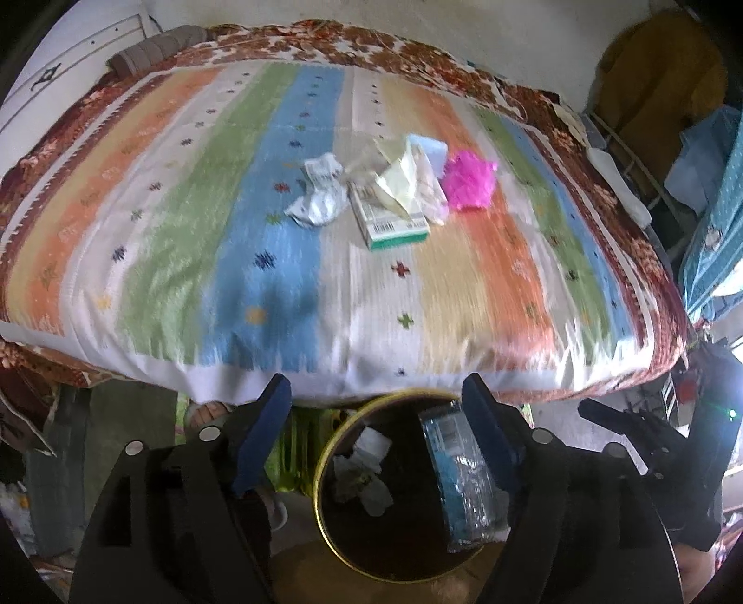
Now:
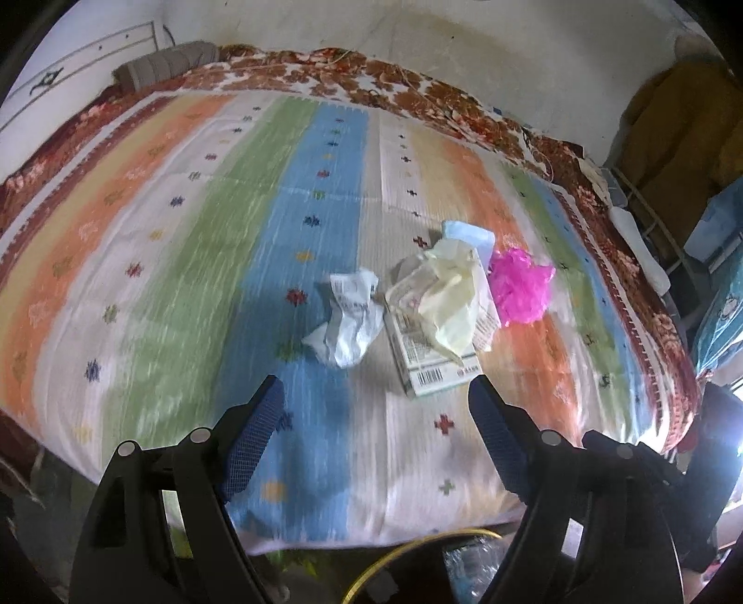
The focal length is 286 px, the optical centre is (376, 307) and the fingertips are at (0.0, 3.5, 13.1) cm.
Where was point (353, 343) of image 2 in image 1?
[322, 205]
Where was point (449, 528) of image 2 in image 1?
[417, 377]
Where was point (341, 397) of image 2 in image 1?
[314, 247]
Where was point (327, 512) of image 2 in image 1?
[298, 332]
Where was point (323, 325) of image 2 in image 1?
[300, 198]
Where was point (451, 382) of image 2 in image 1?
[401, 231]
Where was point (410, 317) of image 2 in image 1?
[367, 189]
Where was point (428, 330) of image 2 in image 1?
[380, 195]
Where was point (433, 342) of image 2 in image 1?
[385, 203]
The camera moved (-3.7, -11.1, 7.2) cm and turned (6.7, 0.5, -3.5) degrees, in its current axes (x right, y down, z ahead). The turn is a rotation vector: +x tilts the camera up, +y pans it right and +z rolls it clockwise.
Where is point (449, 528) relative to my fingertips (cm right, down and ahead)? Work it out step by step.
Same point in image 1: (417, 377)
Lens distortion: too large to triangulate
Estimated depth ≈ 20.9 cm
Right of the camera ≈ 7.1 cm
Down from the camera ≈ 21.5 cm
From the fingertips = (right, down, depth) − fingertips = (7.1, 21.5, 20.9) − (0.0, 3.5, 13.1) = (7.1, 18.0, 7.8) cm
Is that point where the fingertips would close? no
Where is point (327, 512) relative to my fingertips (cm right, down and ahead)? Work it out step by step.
Same point in image 1: (298, 332)
Lens distortion: too large to triangulate
Estimated depth ≈ 17.9 cm
Right of the camera ≈ -3.8 cm
Down from the camera ≈ 16.0 cm
From the fingertips = (right, down, depth) − fingertips = (-3.8, 16.0, 17.9) − (0.0, 3.5, 13.1) = (-3.8, 12.5, 4.8) cm
Is that point where the fingertips would close? no
